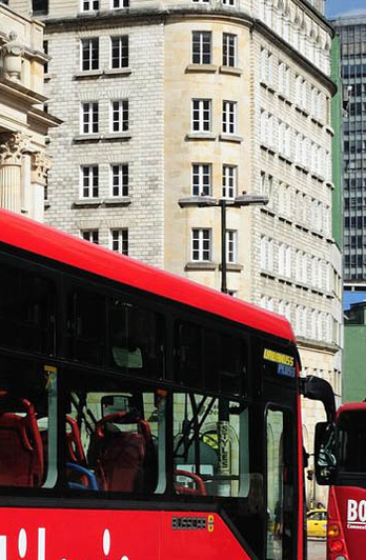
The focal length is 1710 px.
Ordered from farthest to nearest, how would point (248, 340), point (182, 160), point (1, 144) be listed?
point (182, 160) > point (1, 144) > point (248, 340)

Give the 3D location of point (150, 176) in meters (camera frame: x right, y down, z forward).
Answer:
(-1.45, -4.69, 77.67)

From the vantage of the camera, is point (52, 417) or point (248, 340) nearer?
point (52, 417)

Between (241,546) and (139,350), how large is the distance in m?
2.11

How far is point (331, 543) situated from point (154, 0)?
61687 mm

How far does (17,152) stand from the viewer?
6446 centimetres

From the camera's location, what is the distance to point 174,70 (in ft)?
259

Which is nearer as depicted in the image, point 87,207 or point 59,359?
point 59,359

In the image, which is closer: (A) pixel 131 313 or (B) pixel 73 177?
(A) pixel 131 313

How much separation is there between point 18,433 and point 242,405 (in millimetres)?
3302

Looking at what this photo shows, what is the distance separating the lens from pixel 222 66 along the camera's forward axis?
7912cm

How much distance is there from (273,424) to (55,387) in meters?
3.68

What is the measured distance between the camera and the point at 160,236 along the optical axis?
76588 mm

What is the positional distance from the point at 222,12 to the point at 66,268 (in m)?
72.6

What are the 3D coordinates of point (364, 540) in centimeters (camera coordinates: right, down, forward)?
(205, 294, 1943)

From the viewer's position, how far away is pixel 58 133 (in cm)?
7975

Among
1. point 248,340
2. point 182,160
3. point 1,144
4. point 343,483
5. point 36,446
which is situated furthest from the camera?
point 182,160

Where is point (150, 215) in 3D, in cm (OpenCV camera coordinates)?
(-145, -291, 7727)

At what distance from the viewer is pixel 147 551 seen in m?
8.65

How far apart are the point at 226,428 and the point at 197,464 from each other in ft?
2.02

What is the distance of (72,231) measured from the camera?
77.3 m

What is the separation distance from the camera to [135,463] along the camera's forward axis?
338 inches

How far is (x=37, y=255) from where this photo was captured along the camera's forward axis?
7463mm
